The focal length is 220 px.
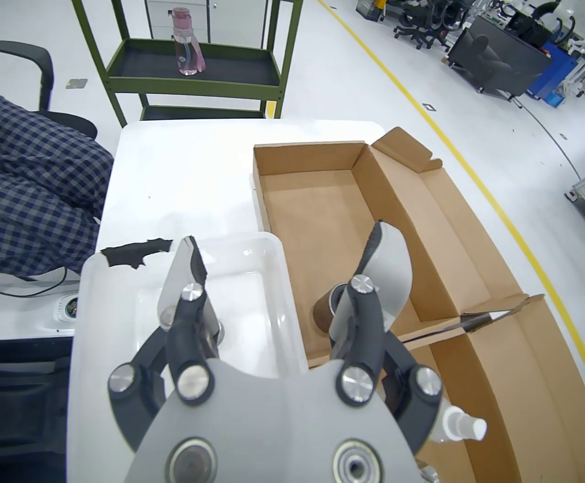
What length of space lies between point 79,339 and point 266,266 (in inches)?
7.82

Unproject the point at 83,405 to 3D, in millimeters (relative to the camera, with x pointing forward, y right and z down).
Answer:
(166, -174, 148)

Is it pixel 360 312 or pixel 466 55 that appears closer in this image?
pixel 360 312

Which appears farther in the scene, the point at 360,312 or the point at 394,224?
the point at 394,224

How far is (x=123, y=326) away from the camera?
257 millimetres

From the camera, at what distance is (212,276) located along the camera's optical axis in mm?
306

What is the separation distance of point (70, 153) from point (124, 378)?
0.604m

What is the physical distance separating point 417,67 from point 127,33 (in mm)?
2742

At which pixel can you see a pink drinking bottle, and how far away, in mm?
(187,42), 773 mm

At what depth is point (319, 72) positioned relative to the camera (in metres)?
1.819

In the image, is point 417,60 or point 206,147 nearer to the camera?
point 206,147

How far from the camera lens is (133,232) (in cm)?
32.4

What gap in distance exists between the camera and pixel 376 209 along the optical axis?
1.277 ft

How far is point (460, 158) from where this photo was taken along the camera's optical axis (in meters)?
1.552

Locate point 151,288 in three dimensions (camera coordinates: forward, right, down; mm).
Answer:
(287, -183, 75)

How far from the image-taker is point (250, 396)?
0.055m

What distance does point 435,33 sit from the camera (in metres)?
2.649

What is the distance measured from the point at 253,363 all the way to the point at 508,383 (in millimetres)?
322
